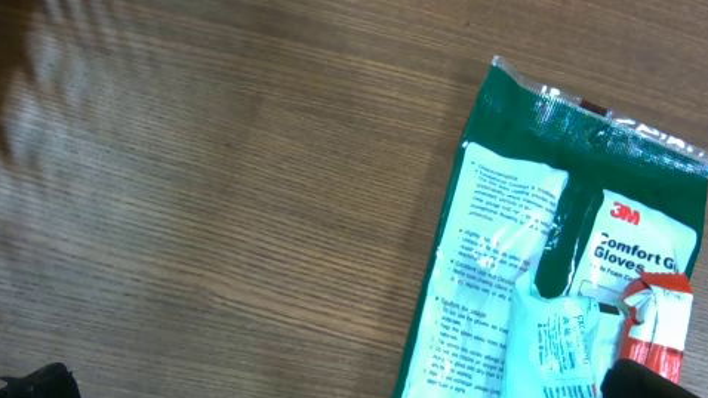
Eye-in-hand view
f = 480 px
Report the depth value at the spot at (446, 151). 24.8 centimetres
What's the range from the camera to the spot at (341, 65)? 24.9 centimetres
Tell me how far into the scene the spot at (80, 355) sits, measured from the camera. 20.6 centimetres
